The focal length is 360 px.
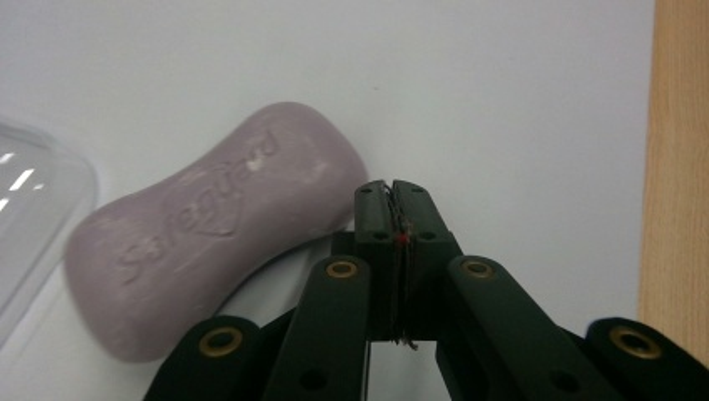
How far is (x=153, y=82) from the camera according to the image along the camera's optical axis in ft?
0.53

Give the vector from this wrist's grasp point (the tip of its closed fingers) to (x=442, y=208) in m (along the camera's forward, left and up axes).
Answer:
(0.023, -0.023, 0.005)

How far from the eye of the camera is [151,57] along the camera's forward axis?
0.545ft

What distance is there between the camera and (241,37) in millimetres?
170

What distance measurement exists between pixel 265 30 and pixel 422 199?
0.12m

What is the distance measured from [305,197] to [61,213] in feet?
0.34

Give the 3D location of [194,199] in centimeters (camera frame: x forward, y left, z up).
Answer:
(10.4, 4.6, 0.0)

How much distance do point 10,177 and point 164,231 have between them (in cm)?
9.7

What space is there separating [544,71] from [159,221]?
163 mm

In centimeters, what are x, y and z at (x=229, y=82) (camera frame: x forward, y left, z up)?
(16.0, 5.5, 5.2)

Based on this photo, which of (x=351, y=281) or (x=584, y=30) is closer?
(x=351, y=281)

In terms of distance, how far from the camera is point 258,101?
156 mm

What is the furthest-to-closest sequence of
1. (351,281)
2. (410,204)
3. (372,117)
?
(372,117)
(410,204)
(351,281)

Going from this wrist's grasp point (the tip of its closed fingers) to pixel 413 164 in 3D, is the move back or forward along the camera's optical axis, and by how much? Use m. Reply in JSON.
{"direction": "forward", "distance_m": 0.030}

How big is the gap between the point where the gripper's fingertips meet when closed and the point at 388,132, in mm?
50

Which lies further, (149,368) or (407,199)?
(149,368)

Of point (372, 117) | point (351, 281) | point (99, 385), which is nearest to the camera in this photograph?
point (351, 281)

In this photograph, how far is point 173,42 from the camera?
6.66 inches

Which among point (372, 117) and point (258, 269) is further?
point (372, 117)

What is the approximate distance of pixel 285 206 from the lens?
107mm

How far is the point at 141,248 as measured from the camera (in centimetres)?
9.9

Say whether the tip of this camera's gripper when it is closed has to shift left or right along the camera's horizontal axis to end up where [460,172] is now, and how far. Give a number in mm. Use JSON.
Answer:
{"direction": "right", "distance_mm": 32}

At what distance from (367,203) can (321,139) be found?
2.5cm

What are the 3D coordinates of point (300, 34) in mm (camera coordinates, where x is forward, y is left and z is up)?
(170, 26, 78)

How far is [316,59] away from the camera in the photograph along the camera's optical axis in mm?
164

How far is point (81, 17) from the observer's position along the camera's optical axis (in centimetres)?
17.6

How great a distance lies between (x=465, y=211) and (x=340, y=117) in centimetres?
6.3
